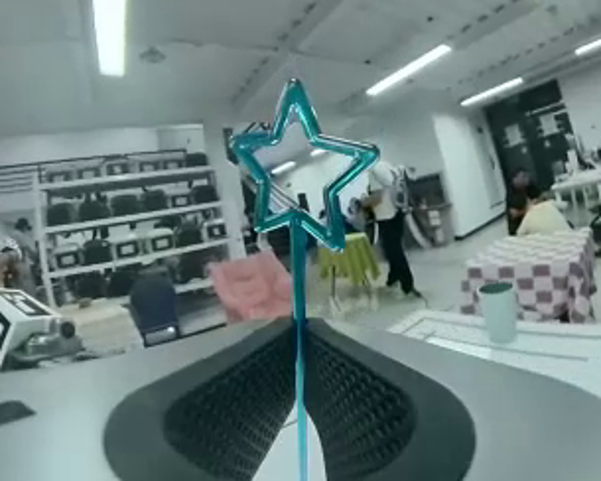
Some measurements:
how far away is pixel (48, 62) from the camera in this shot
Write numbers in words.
one hundred ninety-four centimetres
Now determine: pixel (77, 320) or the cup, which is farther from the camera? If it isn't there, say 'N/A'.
pixel (77, 320)
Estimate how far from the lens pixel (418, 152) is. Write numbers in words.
four hundred sixty-three centimetres
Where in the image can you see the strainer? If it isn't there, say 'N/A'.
N/A
